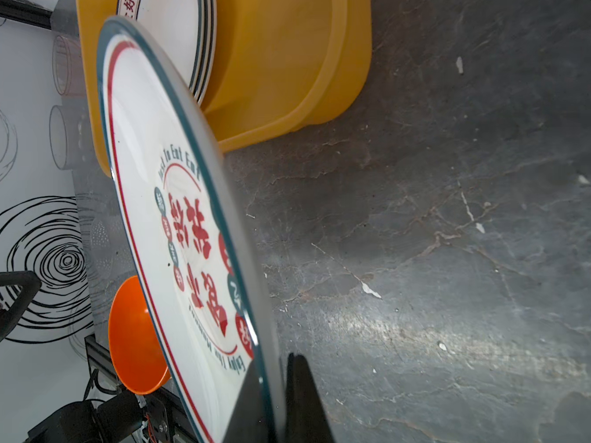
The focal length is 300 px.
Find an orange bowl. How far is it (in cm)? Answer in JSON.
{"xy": [137, 357], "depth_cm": 33.8}
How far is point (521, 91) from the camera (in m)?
0.155
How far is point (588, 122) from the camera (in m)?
0.141
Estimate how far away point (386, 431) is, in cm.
22.6
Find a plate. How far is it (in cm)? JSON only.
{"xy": [204, 289], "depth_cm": 15.7}
